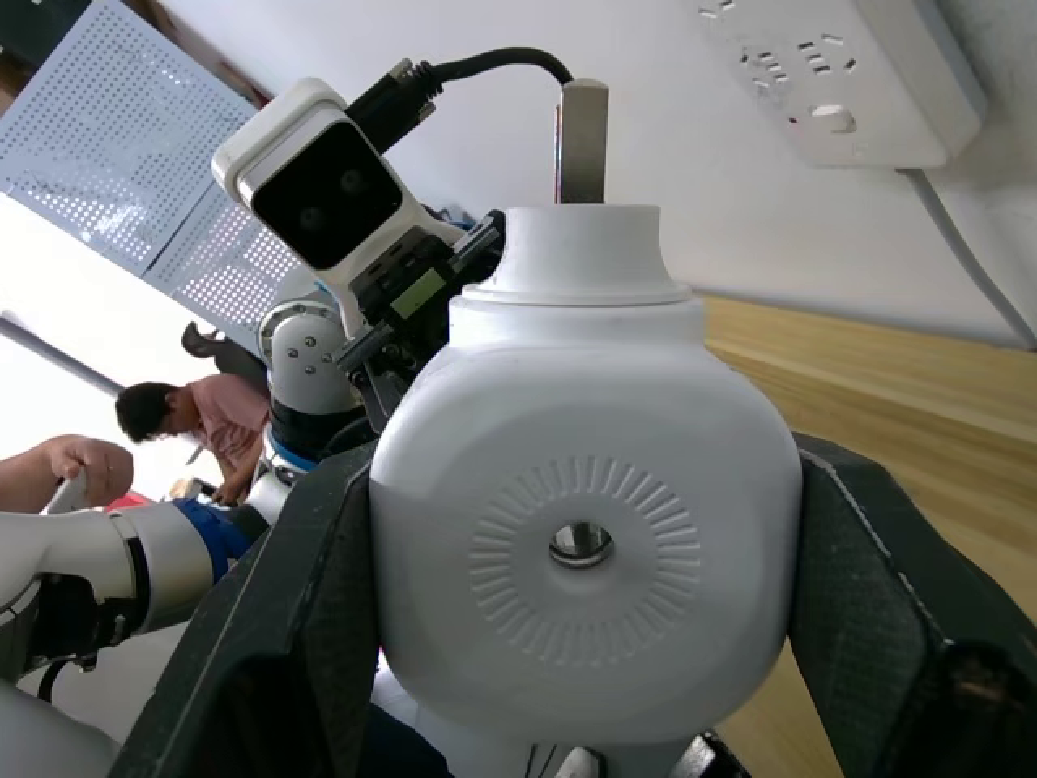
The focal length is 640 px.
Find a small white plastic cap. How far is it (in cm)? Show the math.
Location: (571, 255)
Endpoints: (577, 205), (577, 305)
Size in the image = 305 − 205 = 100 px
Physical size ≈ 1.3 cm
Depth = focal length × physical size ÷ size in the image = 640 × 1.3 ÷ 100 = 8.3 cm
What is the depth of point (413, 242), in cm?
21.9
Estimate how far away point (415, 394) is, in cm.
8.3
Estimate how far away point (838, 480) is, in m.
0.077
